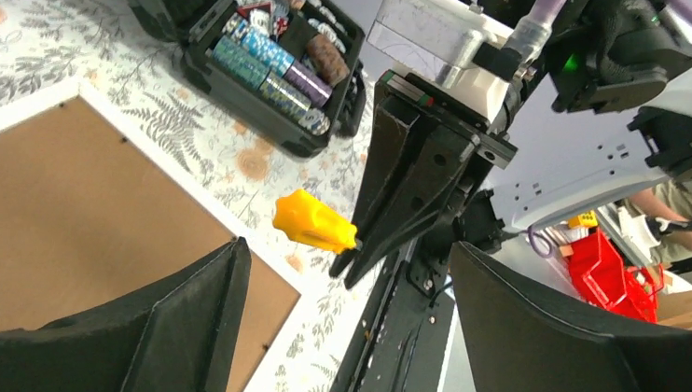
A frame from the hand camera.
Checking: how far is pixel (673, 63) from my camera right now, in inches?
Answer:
9.4 inches
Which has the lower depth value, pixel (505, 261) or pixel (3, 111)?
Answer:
pixel (3, 111)
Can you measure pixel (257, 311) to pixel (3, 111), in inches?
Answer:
11.4 inches
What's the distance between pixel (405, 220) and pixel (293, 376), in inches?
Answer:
11.5 inches
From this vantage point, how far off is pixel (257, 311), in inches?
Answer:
16.5 inches
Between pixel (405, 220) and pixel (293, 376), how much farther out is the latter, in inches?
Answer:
8.2 inches
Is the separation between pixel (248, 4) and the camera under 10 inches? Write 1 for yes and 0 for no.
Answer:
0
